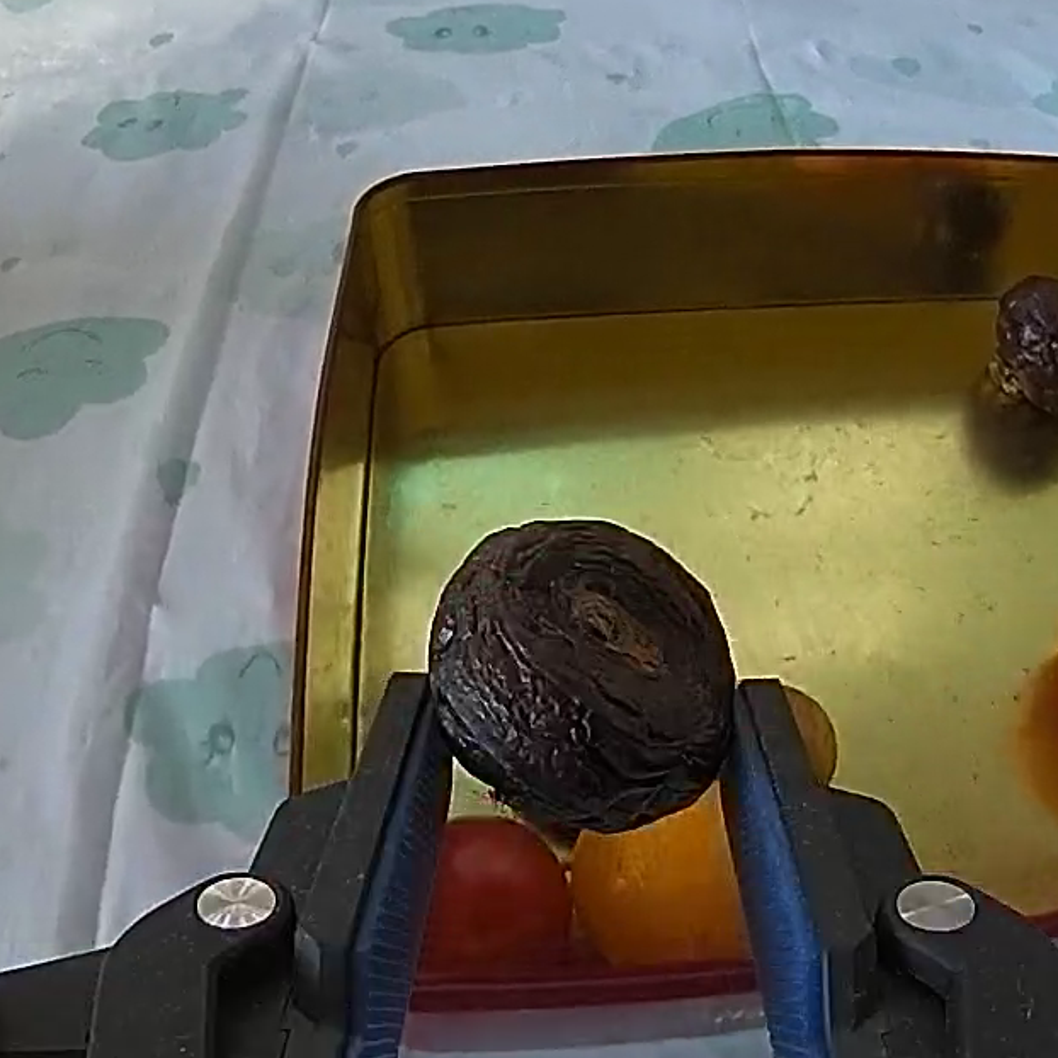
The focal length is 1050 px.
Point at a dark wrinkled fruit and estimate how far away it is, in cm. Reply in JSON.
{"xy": [579, 665], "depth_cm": 10.7}
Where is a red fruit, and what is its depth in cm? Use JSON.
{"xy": [504, 912], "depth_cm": 14.8}
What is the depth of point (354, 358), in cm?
21.8
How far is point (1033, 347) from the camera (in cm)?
23.3
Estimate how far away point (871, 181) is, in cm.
24.7
